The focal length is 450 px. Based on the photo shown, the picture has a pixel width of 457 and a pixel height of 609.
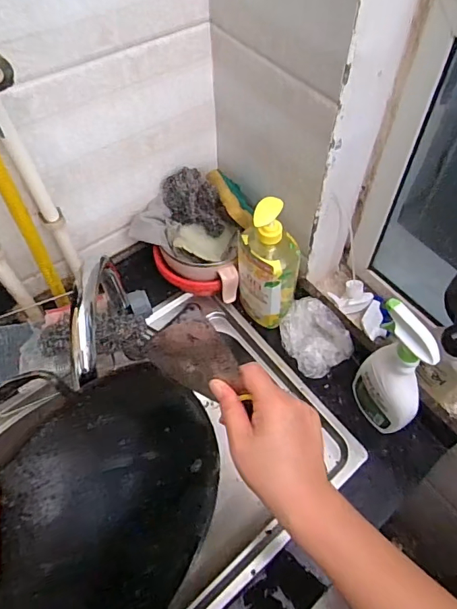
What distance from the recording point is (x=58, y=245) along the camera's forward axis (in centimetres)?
70.8

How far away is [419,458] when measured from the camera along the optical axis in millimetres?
694

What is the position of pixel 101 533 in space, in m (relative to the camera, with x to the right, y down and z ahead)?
(-0.120, 0.217, 0.472)

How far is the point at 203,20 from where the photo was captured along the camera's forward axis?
23.28 inches

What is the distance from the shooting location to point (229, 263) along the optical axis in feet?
2.451

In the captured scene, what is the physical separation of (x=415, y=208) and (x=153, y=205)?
0.502 m

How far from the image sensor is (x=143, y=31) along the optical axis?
0.554m

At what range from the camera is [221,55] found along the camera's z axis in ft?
2.070

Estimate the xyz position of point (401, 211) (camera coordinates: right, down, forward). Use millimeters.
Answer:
(355, -193, 874)

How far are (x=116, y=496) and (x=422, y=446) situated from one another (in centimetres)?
45.8

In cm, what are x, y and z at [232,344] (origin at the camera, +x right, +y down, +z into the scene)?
(0.9, 6.6, 80.4)

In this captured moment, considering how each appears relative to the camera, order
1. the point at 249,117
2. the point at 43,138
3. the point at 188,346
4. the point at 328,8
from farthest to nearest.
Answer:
1. the point at 249,117
2. the point at 43,138
3. the point at 328,8
4. the point at 188,346

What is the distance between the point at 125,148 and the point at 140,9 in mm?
201

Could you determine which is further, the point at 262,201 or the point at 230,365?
the point at 262,201

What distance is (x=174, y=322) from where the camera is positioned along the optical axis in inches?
15.25

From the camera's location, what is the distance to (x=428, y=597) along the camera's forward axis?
0.326 metres

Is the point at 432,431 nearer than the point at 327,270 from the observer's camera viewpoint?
Yes

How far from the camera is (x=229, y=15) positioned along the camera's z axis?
0.564 meters

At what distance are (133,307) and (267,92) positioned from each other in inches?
14.02

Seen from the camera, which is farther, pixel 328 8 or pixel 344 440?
pixel 344 440

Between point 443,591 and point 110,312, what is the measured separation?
483mm

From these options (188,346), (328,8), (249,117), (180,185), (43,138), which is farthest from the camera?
(180,185)

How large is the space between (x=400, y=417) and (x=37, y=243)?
55.7cm
